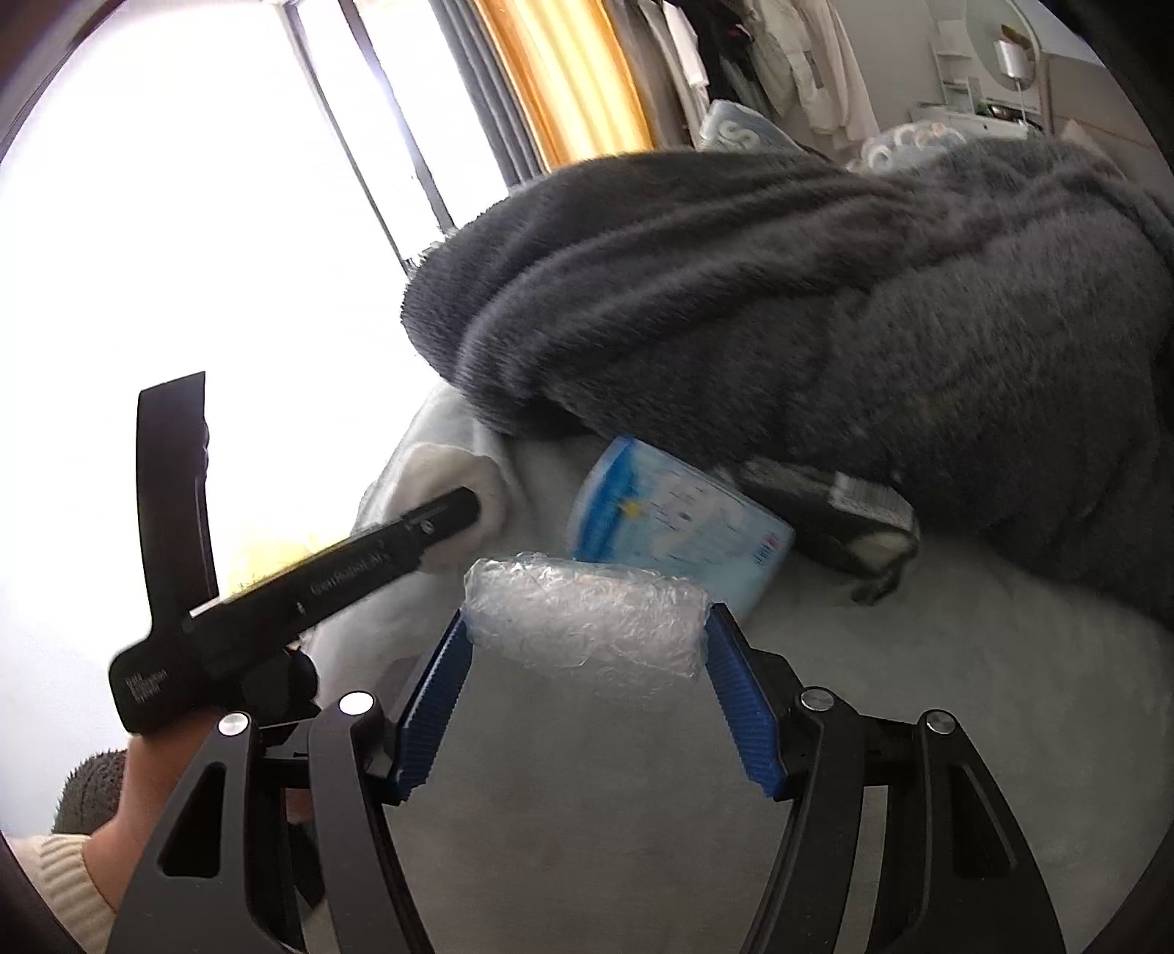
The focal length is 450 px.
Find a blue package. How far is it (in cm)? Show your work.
Position in the image: (650, 511)
Endpoints: (581, 487), (770, 578)
Span in pixels = sqrt((770 - 581)**2 + (578 - 487)**2) = 210 px
Real span ~ 8.0 cm
Distance from the camera = focal length * real span / span in pixels = 450 * 8.0 / 210 = 17.1 cm
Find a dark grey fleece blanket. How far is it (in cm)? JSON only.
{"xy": [955, 332], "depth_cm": 11.0}
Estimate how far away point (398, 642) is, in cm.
20.1
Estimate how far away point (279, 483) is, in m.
1.137
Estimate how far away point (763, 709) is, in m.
0.070
